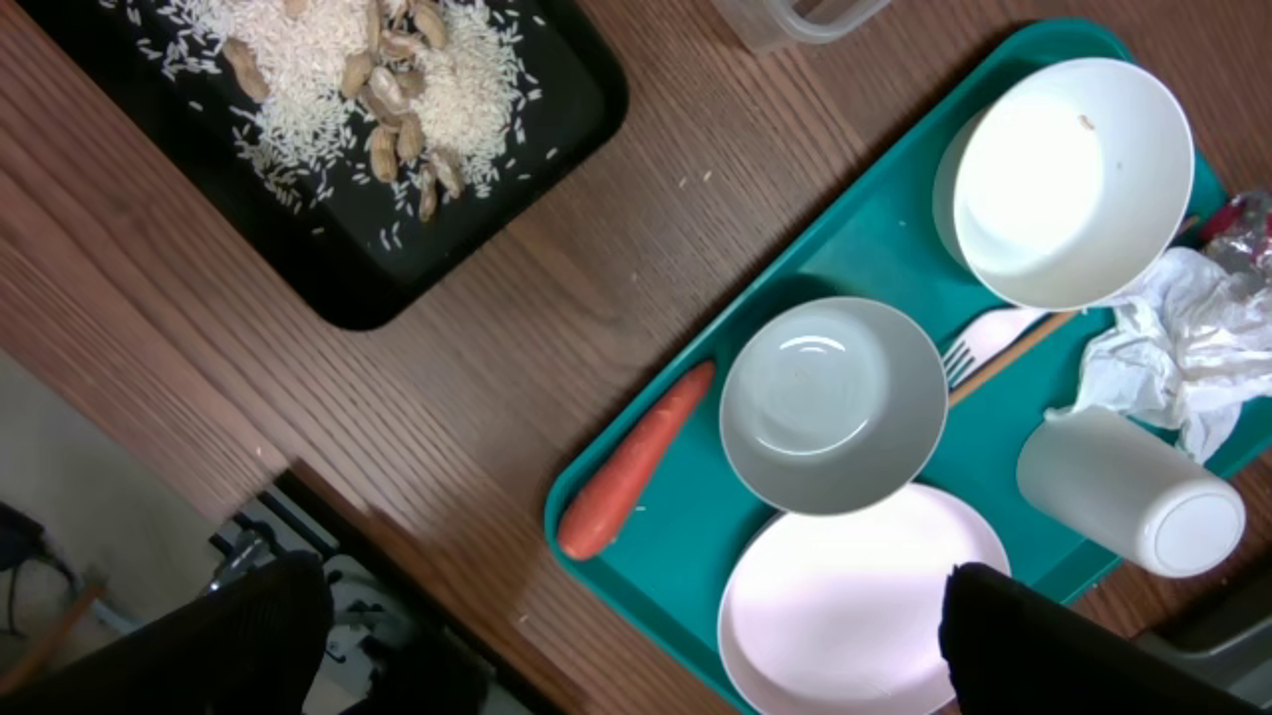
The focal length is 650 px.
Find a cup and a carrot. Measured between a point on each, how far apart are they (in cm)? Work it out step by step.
Cup: at (1106, 477), depth: about 34.5 cm
Carrot: at (603, 505), depth: about 36.0 cm
Gap in the image plane: about 27.2 cm
Depth gap = 36.0 - 34.5 = 1.5 cm
Straight-line distance = sqrt(gap in the image plane^2 + depth gap^2) = sqrt(27.2^2 + 1.5^2) = 27.2 cm
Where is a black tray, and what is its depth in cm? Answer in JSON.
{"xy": [360, 281], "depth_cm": 34.5}
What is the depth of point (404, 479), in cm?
37.8
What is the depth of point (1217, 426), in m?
0.376
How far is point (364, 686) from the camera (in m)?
0.347
